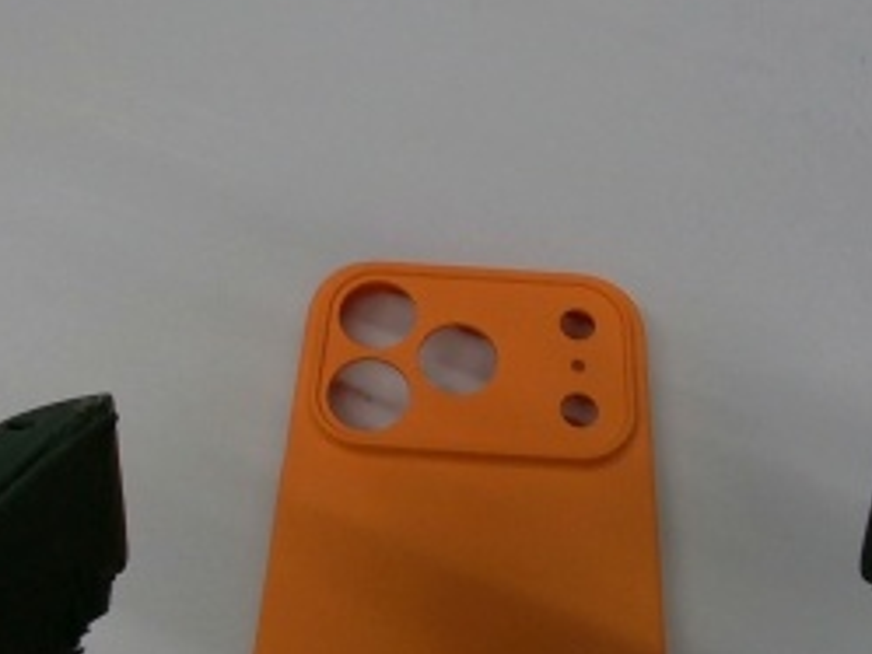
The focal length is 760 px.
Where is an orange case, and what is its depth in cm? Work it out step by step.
Pixel: (471, 557)
Edge pixels: (274, 522), (656, 522)
Apparent size = 656 − 274 = 382 px
True size ≈ 7.8 cm
Depth = focal length × true size ÷ apparent size = 760 × 7.8 ÷ 382 = 15.5 cm
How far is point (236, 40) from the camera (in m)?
0.226
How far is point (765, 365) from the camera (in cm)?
17.4
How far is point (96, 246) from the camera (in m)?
0.194
